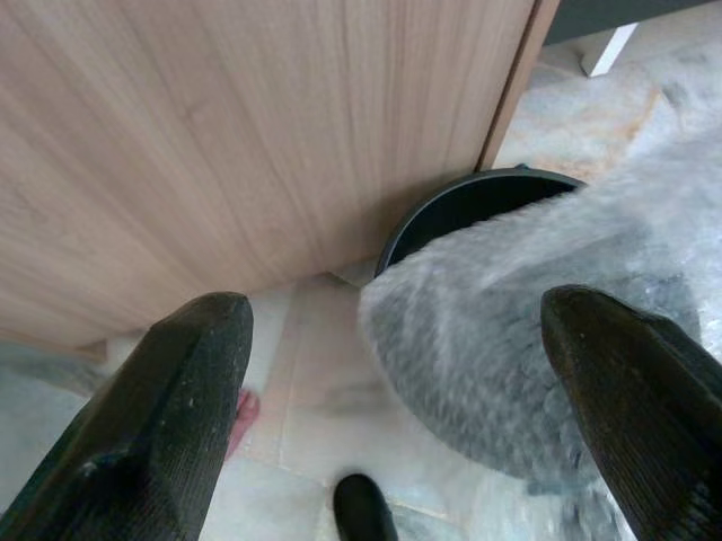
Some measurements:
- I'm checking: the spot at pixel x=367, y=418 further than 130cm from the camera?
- no
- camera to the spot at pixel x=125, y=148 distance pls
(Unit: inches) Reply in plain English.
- The spot at pixel x=125, y=148 appears at a camera distance of 11.8in.
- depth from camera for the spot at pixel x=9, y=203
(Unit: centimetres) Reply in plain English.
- Seen from the camera, the spot at pixel x=9, y=203 lies at a depth of 31.0cm.
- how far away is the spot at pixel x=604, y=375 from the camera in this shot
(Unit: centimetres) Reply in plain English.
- Seen from the camera, the spot at pixel x=604, y=375 lies at a depth of 7.7cm.
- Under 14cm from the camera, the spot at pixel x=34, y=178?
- no
